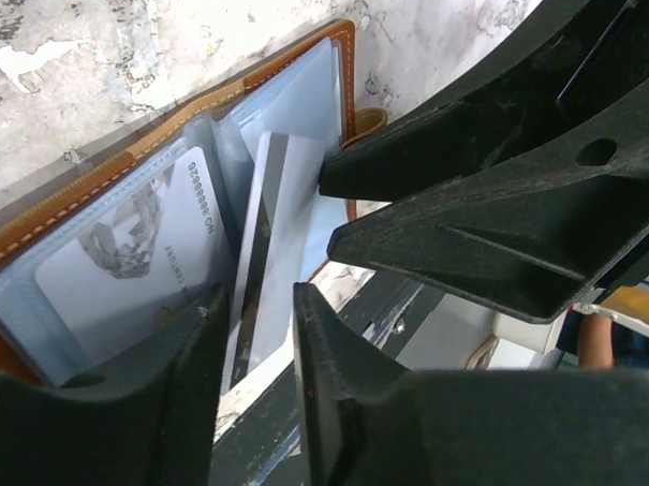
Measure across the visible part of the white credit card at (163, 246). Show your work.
Real span ≈ 5.3 cm
Opposite edges: (63, 320), (218, 207)
Apparent span = √((218 − 63)² + (320 − 207)²) = 192 px
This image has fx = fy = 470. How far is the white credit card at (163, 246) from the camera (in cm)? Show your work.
Depth = focal length × real span ÷ apparent span = 470 × 5.3 ÷ 192 = 13.0 cm
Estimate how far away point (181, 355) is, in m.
0.086
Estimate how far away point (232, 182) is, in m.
0.144
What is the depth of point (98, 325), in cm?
11.8
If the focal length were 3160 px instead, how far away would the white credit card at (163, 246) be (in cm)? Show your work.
Depth = focal length × real span ÷ apparent span = 3160 × 5.3 ÷ 192 = 87.2 cm
